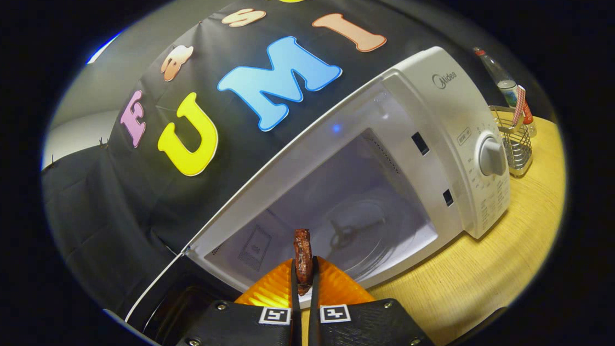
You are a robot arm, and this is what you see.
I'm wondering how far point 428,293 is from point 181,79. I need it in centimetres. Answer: Just about 100.2 cm.
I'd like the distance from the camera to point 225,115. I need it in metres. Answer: About 0.539 m from the camera.
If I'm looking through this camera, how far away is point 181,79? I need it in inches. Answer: Looks like 20.4 in.
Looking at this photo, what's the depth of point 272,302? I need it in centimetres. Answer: 6.9 cm, roughly.
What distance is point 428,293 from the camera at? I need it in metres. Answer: Close to 0.121 m.
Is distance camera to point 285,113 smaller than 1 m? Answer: Yes
